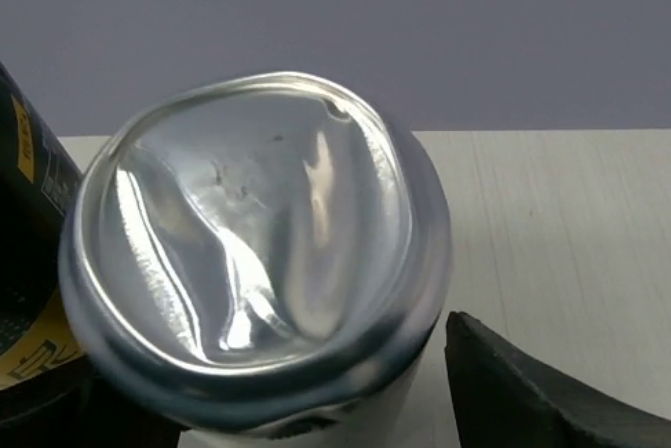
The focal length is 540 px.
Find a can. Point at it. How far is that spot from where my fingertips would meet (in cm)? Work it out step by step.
Where the fingertips would meet: pixel (322, 321), depth ≈ 14.9 cm
Can: pixel (255, 252), depth ≈ 9.3 cm
Ahead = object depth - fingertip depth = 9.3 - 14.9 = -5.6 cm
Right of the fingertips ≈ -0.9 cm
Down from the fingertips ≈ -1.8 cm
Straight-line distance = √(ahead² + right² + down²) = √((-5.6)² + (-0.9)² + (-1.8)²) = 6.0 cm
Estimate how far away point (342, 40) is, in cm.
39.4
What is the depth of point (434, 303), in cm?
9.7
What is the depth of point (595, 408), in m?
0.082
